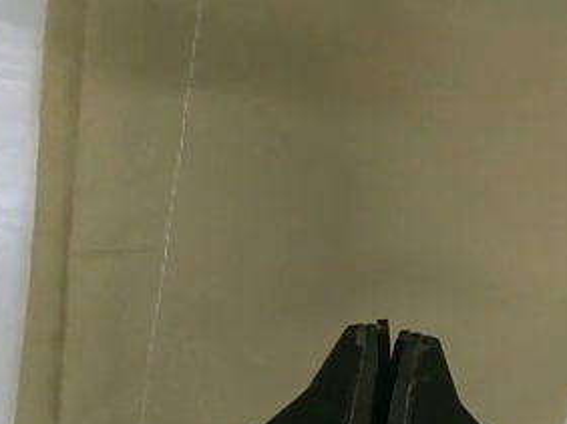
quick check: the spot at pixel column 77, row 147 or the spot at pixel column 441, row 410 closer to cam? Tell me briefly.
The spot at pixel column 441, row 410, by the look of it.

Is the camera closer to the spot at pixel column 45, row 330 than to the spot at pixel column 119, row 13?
No.

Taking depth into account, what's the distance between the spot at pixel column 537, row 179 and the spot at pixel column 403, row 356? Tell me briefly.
Best guess: 10.8 centimeters.

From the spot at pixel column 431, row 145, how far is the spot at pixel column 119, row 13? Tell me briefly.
My estimate is 8.0 centimeters.

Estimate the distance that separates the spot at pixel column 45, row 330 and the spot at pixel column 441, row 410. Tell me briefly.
I get 13.5 centimeters.

